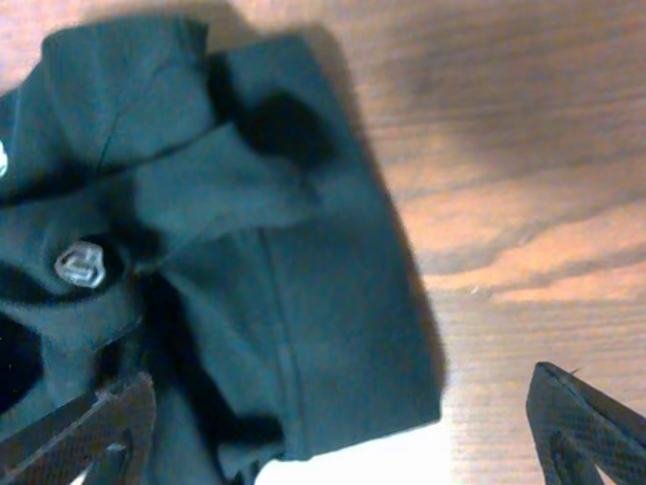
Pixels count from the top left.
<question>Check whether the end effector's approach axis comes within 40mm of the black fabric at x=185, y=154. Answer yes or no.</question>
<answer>No.</answer>
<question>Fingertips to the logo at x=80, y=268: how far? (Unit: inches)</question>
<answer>About 4.8in.</answer>
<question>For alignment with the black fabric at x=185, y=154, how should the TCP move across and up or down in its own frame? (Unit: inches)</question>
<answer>Left 2.4in, up 1.2in.</answer>
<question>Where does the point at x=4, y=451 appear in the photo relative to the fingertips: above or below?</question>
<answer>Below.</answer>
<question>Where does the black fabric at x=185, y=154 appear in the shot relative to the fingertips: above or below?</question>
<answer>Above.</answer>
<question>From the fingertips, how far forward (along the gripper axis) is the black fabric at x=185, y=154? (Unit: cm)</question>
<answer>About 9.7cm.</answer>
